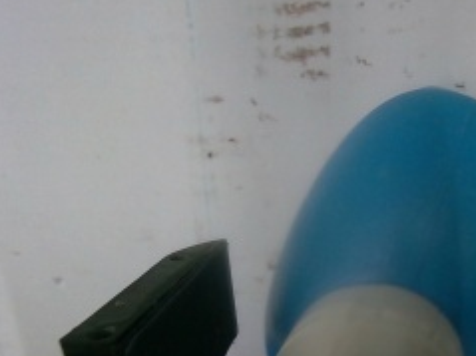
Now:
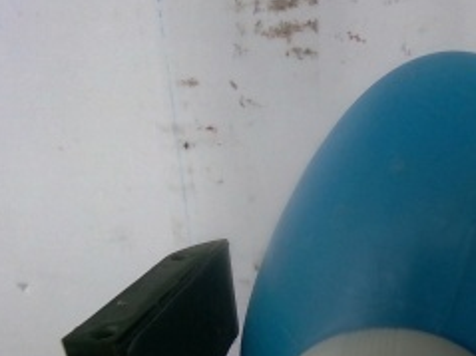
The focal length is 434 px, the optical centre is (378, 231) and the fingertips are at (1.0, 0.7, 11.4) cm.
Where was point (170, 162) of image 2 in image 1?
[195, 169]
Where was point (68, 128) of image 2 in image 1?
[105, 138]
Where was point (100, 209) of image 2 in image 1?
[130, 212]
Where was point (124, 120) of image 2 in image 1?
[155, 132]
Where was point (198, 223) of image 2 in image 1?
[218, 225]
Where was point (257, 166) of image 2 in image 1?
[273, 174]
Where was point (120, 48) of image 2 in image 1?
[154, 68]
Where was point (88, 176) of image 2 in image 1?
[121, 181]
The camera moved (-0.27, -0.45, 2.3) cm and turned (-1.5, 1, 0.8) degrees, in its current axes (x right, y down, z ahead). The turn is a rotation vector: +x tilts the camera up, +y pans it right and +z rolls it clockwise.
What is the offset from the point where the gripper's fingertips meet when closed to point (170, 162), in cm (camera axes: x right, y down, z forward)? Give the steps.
Match in image 1: (195, 169)
Lens distortion: small
Without the rotation = (195, 169) rotated by (1.5, -1, -0.8) degrees = (184, 159)
Parallax in x = 184 − 170 = 14 px
Pixels from centre = 184 − 378 = -194 px
Depth = (focal length × move right − pixels from centre × move ahead) / parallax = (434 × (-0.27) − (-194) × 2.3) / 14 = (-117.18 − (-446.2)) / 14 = 329.02 / 14 = 23.5 cm
Right of the camera ≈ -11.4 cm
Down from the camera ≈ -3.8 cm
From the fingertips = (right, down, depth) − fingertips = (-11.4, -3.8, 23.5) − (1.0, 0.7, 11.4) = (-12.4, -4.5, 12.1) cm
Between the fingers? no
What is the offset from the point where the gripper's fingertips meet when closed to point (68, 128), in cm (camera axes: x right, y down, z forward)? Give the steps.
Match in image 1: (105, 138)
Lens distortion: small
Without the rotation = (105, 138) rotated by (1.5, -1, -0.8) degrees = (91, 129)
Parallax in x = 91 − 68 = 23 px
Pixels from centre = 91 − 378 = -287 px
Depth = (focal length × move right − pixels from centre × move ahead) / parallax = (434 × (-0.27) − (-287) × 2.3) / 23 = (-117.18 − (-660.1)) / 23 = 542.92 / 23 = 23.6 cm
Right of the camera ≈ -17.1 cm
Down from the camera ≈ -5.7 cm
From the fingertips = (right, down, depth) − fingertips = (-17.1, -5.7, 23.6) − (1.0, 0.7, 11.4) = (-18.1, -6.4, 12.2) cm
Between the fingers? no
